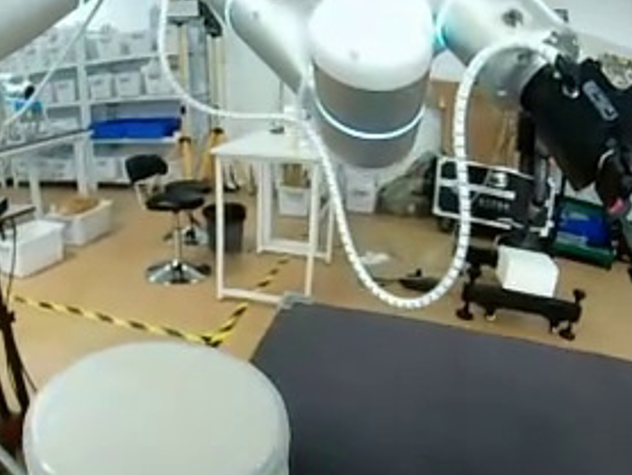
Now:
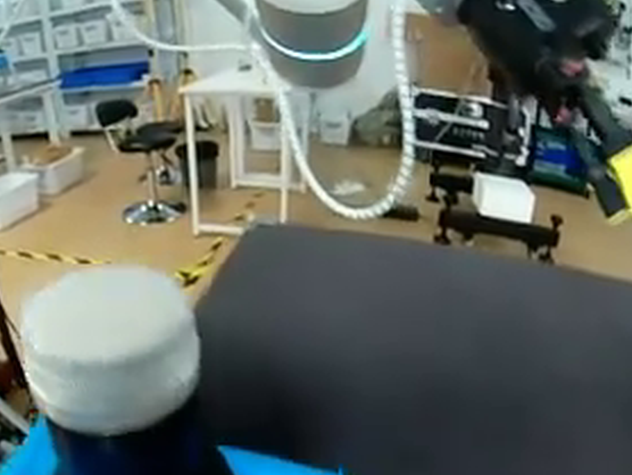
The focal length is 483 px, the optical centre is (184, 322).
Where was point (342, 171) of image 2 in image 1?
[367, 241]
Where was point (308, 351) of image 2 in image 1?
[345, 446]
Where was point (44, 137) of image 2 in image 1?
[72, 186]
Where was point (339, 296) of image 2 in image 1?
[378, 387]
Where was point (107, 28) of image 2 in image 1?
[142, 81]
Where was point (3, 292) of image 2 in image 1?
[22, 343]
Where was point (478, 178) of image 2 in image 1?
[503, 251]
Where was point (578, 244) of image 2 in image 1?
[598, 318]
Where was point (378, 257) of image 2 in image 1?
[409, 337]
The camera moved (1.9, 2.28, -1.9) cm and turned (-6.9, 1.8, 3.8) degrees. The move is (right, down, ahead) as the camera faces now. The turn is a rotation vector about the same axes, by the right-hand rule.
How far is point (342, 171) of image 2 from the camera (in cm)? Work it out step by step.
In image 1: (367, 241)
Lens distortion: too large to triangulate
Estimated depth ≈ 300.7 cm
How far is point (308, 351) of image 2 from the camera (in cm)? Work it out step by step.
In image 1: (345, 446)
Lens distortion: too large to triangulate
Estimated depth ≈ 39.7 cm
